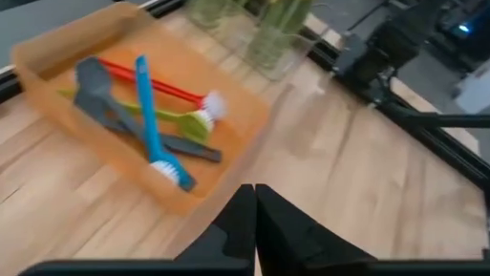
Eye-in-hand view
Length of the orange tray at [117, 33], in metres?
It's about 0.284 metres long.

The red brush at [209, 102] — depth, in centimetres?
Estimated at 42.0 centimetres.

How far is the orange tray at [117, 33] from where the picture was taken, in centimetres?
Close to 45.0 centimetres.

